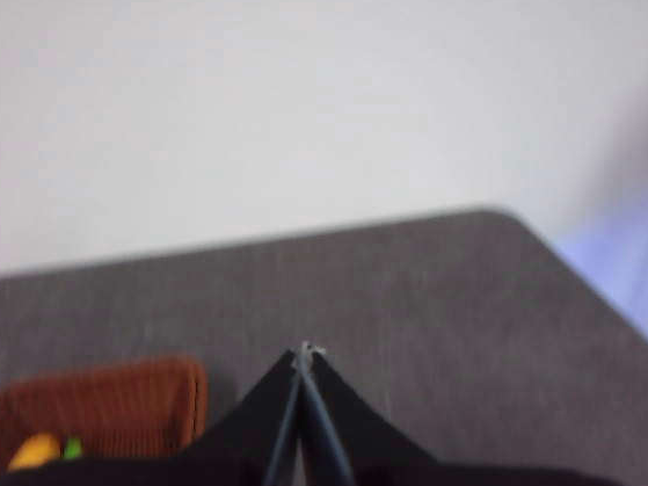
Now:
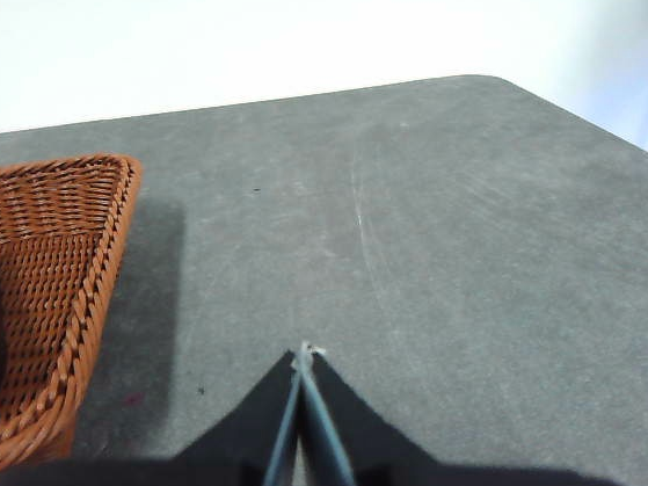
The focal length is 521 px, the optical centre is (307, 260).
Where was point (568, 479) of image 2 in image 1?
on the gripper
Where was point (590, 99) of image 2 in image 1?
[599, 219]
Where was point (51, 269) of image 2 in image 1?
hidden
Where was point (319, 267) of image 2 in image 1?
hidden
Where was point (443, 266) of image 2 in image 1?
hidden
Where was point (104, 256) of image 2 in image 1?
out of view
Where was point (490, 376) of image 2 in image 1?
out of view
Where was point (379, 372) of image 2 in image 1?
out of view
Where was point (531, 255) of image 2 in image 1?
hidden
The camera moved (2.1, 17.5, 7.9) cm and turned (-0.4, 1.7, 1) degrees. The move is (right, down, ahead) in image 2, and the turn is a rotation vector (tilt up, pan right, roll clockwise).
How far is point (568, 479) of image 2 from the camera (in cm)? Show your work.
Match in image 1: it moves with the camera, so can't triangulate
Depth by eye: about 5.7 cm
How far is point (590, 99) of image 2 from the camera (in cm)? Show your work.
Match in image 1: (599, 219)
Lens distortion: small
Without the rotation = (599, 219) rotated by (0.4, -1.7, -1) degrees = (578, 211)
Shift in y = 211 - 99 = 112 px
Pixels from centre = 211 - 260 = -49 px
Depth = (focal length * move down - pixels from centre * move ahead) / shift = (521 * 17.5 - (-49) * 7.9) / 112 = (9117.5 - (-387.1)) / 112 = 9504.6 / 112 = 84.9 cm
